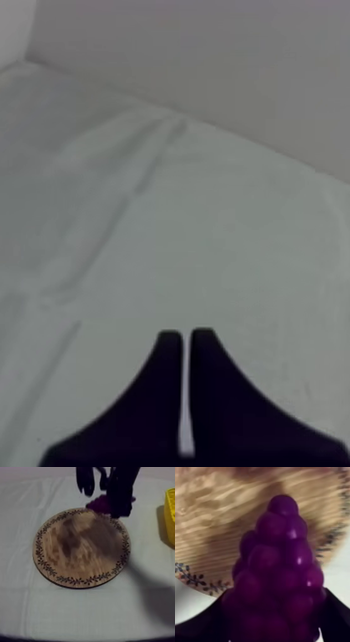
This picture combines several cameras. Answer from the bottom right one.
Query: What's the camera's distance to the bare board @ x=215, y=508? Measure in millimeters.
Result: 217 mm, roughly.
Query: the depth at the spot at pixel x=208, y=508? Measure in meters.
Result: Somewhere near 0.22 m.
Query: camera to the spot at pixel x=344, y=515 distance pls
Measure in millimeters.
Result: 224 mm from the camera.
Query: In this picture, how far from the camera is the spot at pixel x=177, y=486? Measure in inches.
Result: Around 8 in.
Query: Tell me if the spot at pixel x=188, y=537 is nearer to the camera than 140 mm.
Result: no
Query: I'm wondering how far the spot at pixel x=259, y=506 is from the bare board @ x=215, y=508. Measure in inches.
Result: My estimate is 2 in.
